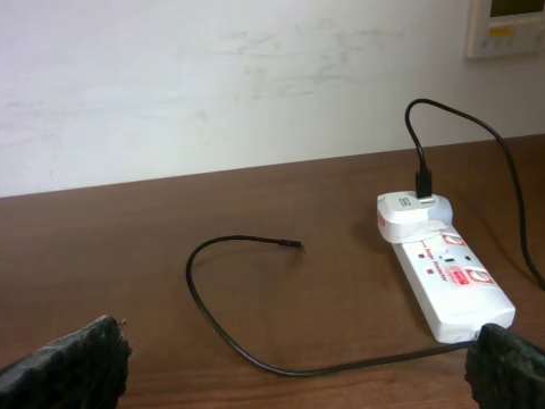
- I'd like the distance from the camera to the point at x=282, y=89.
- Roughly 57.4 centimeters.
- The point at x=36, y=297 or the point at x=75, y=124: which one is farther away from the camera?
- The point at x=75, y=124.
- Of the point at x=217, y=376 and the point at x=50, y=41, which lies nearer to the camera?
- The point at x=217, y=376.
- How far away from the viewer does the point at x=445, y=272 sit?
- Roughly 31.1 centimeters.
- Roughly how far is the point at x=282, y=89 from the point at x=50, y=41 in the actual scene?
- Roughly 33.4 centimeters.
- I'd like the distance from the camera to the point at x=161, y=185.
- Roughly 61.4 centimeters.
